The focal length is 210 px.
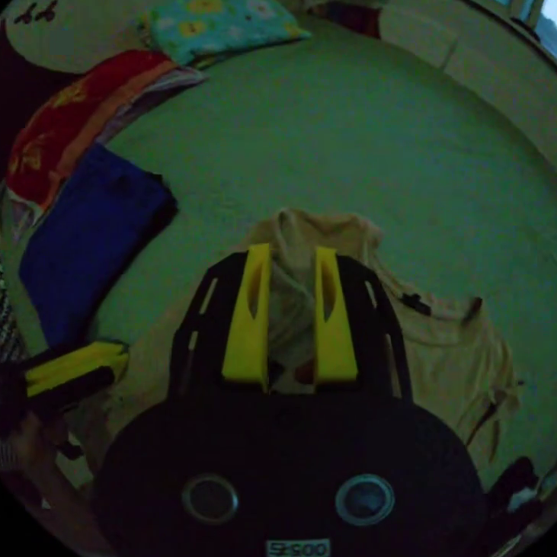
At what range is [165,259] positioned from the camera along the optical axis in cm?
33.0

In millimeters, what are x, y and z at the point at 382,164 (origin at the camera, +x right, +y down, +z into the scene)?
(226, -244, 387)

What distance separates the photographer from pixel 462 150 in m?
0.430

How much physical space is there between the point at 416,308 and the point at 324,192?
10.01 inches

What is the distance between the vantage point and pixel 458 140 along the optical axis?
444mm

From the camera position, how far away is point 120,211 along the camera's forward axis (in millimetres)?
321

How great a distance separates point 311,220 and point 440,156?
17.90 inches

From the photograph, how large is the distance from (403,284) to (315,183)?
0.780ft

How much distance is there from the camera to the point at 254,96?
46.8cm

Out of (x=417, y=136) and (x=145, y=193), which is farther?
(x=417, y=136)

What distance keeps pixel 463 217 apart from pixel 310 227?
37.0 centimetres

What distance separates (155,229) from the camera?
34.0 centimetres

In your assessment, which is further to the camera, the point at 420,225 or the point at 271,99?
the point at 271,99

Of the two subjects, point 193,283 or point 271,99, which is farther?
point 271,99

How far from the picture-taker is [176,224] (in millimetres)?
348

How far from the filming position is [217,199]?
360 millimetres

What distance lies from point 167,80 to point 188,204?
542 millimetres

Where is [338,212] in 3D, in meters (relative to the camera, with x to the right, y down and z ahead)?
(0.104, -0.114, 0.349)

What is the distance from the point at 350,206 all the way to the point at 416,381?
313mm

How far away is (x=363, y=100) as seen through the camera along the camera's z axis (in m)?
0.465

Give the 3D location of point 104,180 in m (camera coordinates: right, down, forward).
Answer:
(-0.373, -0.193, 0.335)
